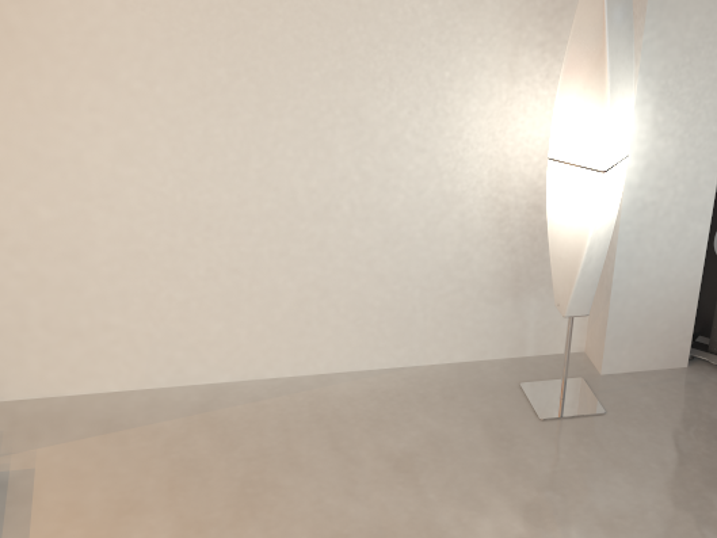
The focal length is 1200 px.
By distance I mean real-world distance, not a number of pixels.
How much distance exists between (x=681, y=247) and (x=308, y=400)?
5.36ft

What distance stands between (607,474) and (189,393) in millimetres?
1681

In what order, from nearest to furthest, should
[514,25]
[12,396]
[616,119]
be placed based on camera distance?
[616,119] → [514,25] → [12,396]

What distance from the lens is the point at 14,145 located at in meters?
4.36

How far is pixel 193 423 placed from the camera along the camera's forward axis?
4663 millimetres

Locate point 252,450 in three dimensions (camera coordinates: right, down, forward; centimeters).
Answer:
(-39, 67, 450)

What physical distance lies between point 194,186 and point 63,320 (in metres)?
0.73

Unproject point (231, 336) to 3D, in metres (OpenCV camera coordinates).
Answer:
(-0.50, 0.27, 4.85)

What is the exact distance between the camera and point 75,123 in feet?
14.3

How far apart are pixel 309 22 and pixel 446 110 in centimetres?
63

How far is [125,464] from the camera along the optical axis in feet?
14.5

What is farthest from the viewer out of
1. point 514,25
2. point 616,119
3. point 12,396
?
point 12,396

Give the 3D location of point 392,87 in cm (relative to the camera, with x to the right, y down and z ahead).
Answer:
(13, -68, 451)

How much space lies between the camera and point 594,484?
4326mm

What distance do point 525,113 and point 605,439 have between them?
131cm

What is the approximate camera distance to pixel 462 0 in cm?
441

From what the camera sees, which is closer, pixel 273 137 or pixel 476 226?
pixel 273 137

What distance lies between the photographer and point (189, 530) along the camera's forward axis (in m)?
4.08

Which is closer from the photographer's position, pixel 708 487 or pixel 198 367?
pixel 708 487

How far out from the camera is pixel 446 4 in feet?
14.5

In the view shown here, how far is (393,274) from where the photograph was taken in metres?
4.86

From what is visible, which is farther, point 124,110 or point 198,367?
point 198,367

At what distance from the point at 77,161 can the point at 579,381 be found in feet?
7.13
